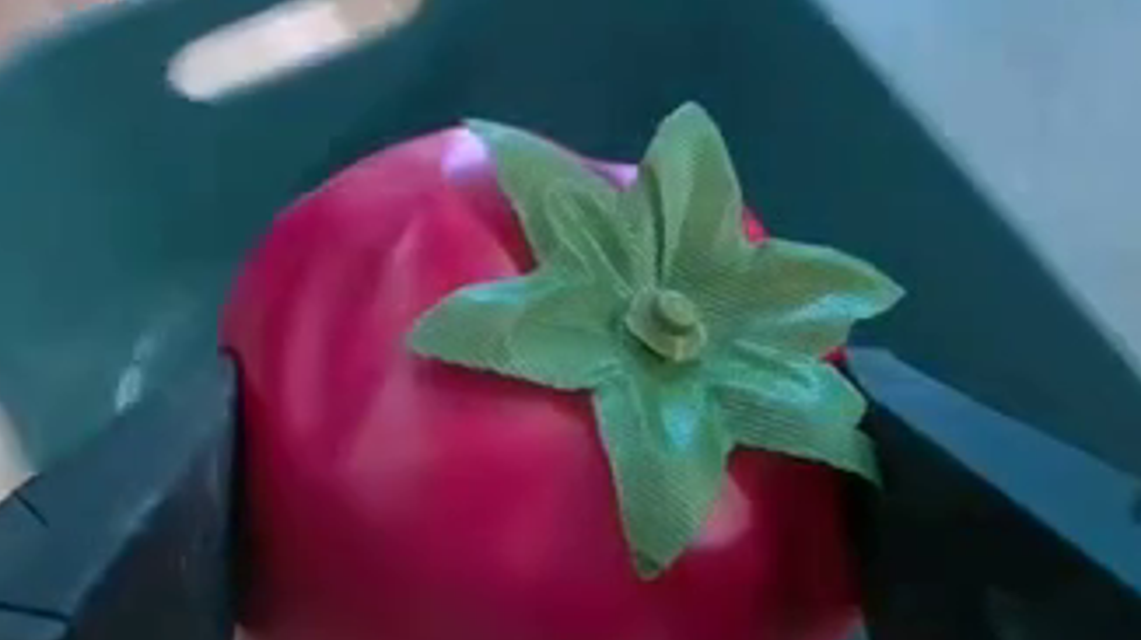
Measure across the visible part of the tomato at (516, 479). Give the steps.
Physical size ≈ 4.9 cm
Edge pixels: (248, 494), (863, 460)
Size in the image = √((863 - 248)² + (494 - 460)²) = 616 px
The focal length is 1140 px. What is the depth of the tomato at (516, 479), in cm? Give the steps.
Distance from the camera = focal length · physical size / size in the image = 1140 · 4.9 / 616 = 9.1 cm
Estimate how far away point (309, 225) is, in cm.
10.1
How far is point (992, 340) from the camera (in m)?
0.178
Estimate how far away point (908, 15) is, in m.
1.509
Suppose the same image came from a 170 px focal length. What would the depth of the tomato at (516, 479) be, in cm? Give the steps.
Distance from the camera = focal length · physical size / size in the image = 170 · 4.9 / 616 = 1.4 cm
